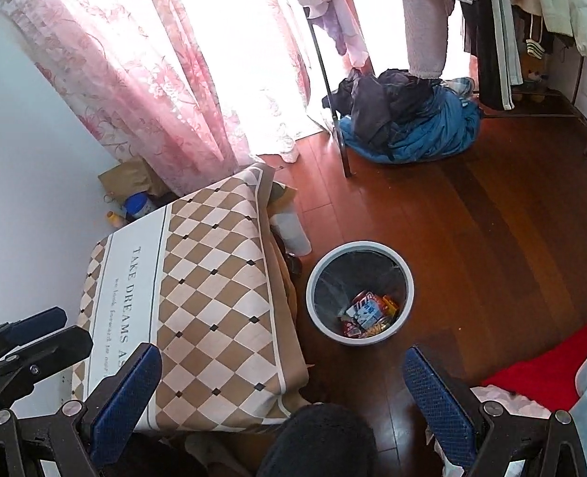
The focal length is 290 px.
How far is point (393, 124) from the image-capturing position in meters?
0.990

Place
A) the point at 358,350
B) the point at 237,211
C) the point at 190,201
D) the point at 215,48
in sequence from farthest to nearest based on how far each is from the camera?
the point at 215,48, the point at 358,350, the point at 190,201, the point at 237,211

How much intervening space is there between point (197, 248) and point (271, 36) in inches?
35.89

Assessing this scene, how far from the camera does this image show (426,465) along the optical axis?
1.839ft

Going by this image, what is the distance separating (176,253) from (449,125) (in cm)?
104.6

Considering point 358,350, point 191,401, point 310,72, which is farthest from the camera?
point 310,72

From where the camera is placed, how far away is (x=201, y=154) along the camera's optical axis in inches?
48.80

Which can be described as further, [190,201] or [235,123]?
[235,123]

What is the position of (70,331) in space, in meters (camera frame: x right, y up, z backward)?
(-0.118, -0.046, -0.114)

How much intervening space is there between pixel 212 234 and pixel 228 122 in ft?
2.390

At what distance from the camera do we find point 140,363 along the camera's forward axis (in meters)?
0.088

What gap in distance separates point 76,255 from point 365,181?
4.352 ft

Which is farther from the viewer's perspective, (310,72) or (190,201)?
(310,72)

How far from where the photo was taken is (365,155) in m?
1.144

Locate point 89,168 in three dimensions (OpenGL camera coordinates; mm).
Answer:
(-1095, 411, -1257)

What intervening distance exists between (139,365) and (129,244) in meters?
0.772

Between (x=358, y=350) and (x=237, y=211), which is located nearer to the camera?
(x=237, y=211)

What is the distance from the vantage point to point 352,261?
0.743m

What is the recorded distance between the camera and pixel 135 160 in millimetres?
1282

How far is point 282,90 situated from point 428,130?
0.644 m

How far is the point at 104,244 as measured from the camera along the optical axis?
2.596 ft

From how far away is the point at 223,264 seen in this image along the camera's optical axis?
0.584 meters

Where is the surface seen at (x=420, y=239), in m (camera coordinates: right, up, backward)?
(0.453, 0.002, -0.962)
